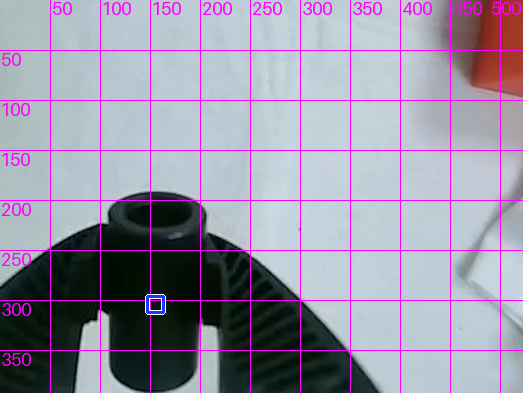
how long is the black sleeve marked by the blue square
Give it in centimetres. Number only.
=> 4.2
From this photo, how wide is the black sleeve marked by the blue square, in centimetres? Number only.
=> 2.1
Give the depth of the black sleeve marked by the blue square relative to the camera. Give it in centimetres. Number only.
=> 12.1
